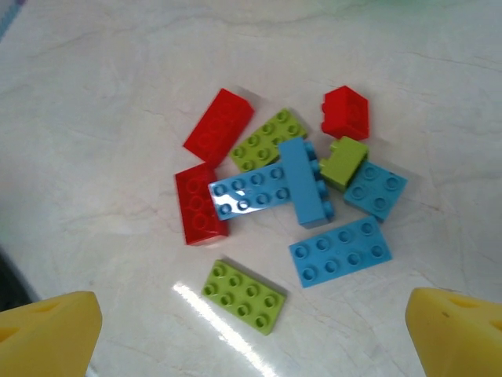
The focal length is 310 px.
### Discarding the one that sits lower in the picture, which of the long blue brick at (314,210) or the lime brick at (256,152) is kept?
the lime brick

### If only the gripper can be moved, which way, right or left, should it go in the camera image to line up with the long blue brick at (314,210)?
right

